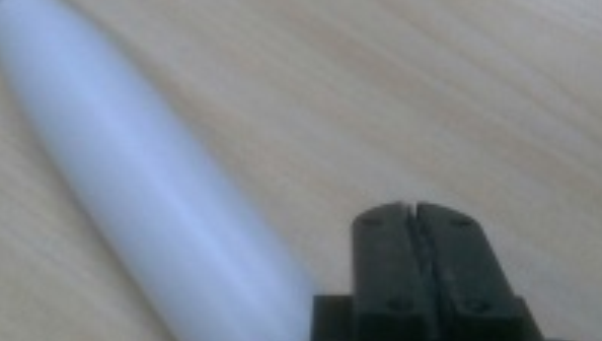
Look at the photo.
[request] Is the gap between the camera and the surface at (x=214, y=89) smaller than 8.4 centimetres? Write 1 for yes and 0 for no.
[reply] 0
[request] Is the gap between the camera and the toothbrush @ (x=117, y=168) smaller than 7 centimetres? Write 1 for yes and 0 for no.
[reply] 0
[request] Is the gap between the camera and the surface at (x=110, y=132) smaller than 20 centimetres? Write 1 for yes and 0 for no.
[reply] 1
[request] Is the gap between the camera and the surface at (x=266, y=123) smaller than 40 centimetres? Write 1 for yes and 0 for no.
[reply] 1
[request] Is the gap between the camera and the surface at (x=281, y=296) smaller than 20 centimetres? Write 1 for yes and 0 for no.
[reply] 1
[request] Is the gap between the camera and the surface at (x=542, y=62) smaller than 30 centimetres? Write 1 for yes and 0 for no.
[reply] 1
